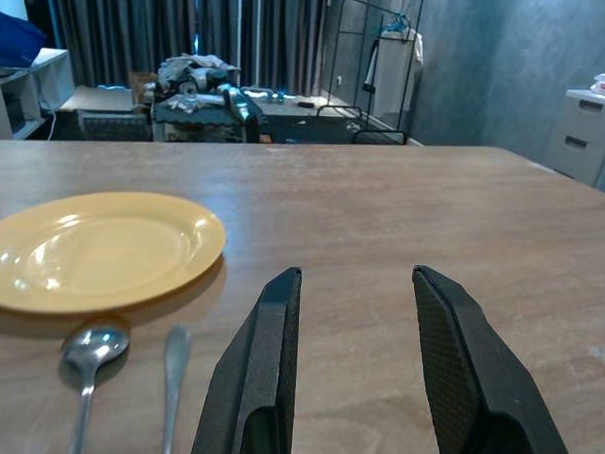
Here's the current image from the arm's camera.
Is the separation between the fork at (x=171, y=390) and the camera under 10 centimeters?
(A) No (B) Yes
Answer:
(A) No
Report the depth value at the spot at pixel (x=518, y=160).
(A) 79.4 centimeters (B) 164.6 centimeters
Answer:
(A) 79.4 centimeters
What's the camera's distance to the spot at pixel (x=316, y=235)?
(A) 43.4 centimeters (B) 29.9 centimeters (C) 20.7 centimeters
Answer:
(A) 43.4 centimeters
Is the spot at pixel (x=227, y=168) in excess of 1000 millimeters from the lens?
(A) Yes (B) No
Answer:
(B) No
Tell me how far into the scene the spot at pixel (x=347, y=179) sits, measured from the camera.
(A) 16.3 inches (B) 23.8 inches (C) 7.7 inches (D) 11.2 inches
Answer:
(B) 23.8 inches
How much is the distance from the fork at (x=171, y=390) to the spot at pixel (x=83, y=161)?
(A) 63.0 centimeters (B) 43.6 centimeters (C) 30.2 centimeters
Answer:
(B) 43.6 centimeters
